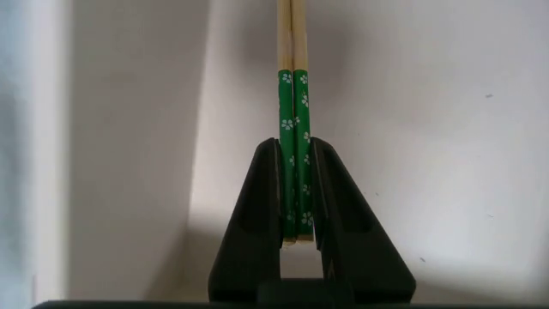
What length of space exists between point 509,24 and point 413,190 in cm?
14.2

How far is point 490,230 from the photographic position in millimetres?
238

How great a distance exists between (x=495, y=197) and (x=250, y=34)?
24.7cm

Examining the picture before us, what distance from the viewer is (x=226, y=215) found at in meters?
0.273

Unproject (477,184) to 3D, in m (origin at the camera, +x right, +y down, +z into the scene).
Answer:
(0.171, 0.026, 0.232)

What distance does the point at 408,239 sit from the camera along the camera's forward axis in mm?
251

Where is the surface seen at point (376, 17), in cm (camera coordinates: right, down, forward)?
(8.1, -10.8, 22.0)

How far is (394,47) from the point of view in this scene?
0.730 feet

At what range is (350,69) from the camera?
23.2 cm

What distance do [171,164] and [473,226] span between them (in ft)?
0.858

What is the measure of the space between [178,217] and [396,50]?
237 millimetres

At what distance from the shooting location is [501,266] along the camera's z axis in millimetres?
243

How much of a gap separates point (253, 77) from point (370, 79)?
0.099 meters

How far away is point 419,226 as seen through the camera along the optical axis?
24.8cm

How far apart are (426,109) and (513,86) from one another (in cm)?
6.2

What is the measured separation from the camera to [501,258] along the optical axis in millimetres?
241

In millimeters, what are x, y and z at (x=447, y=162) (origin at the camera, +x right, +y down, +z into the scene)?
(146, 7, 233)

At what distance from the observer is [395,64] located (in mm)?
225
